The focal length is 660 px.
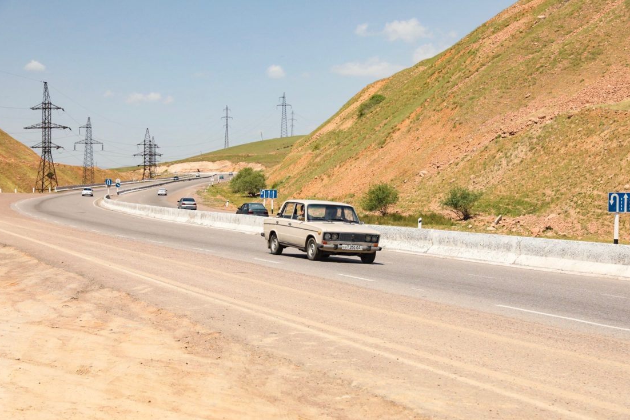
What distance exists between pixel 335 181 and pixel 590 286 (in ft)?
164

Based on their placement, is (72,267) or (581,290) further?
(72,267)

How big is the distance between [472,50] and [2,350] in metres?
63.8

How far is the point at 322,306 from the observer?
11227 millimetres

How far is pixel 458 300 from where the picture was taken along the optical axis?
12356 mm

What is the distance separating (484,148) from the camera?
48.6 metres

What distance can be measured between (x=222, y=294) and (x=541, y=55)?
4846 centimetres

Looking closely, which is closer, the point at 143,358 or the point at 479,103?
the point at 143,358

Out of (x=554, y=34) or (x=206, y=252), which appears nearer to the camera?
(x=206, y=252)

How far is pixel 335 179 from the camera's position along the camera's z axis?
6539 cm

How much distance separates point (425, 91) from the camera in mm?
70037

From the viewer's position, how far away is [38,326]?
9313 millimetres

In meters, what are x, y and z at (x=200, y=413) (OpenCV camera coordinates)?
(-0.95, 1.69, 5.49)

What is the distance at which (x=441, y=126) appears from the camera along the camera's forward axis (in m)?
56.5

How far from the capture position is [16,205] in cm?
6082

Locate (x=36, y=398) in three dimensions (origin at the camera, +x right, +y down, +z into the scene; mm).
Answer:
(-2391, 1613, 5657)

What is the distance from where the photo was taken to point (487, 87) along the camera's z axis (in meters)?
56.0

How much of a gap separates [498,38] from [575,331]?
59006 millimetres

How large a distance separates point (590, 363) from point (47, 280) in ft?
37.7

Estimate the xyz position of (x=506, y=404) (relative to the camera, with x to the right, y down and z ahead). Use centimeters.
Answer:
(171, 174, 592)

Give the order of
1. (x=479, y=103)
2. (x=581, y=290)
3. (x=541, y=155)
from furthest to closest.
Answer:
(x=479, y=103) → (x=541, y=155) → (x=581, y=290)

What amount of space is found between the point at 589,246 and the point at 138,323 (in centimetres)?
1328

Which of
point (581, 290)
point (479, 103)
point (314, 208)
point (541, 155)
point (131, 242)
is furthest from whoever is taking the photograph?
point (479, 103)
